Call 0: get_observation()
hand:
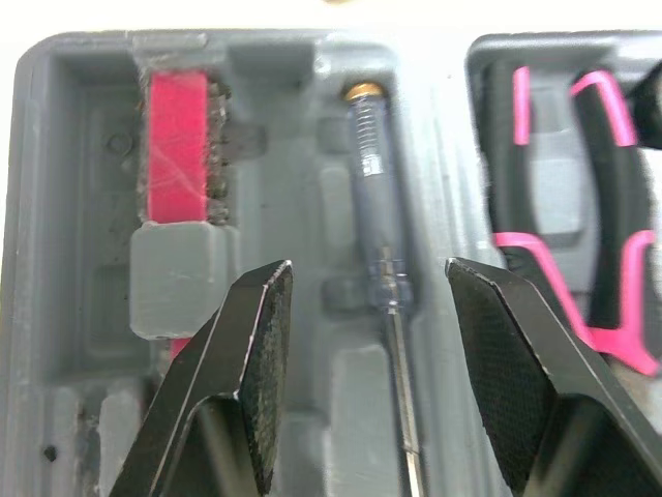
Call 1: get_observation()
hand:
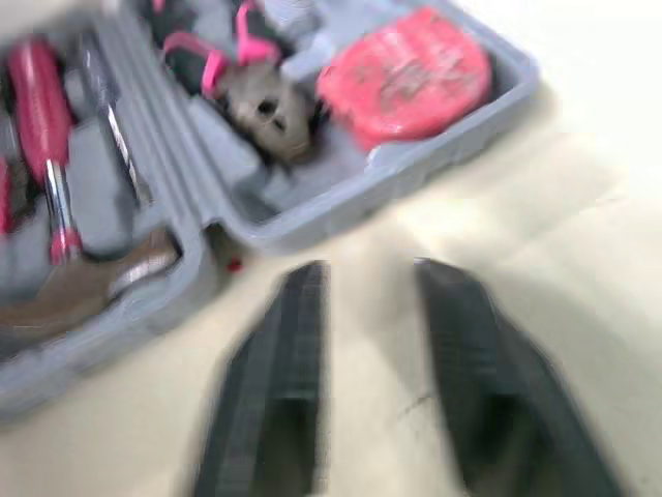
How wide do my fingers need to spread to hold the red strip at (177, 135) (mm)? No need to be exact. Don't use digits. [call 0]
Seventeen millimetres.
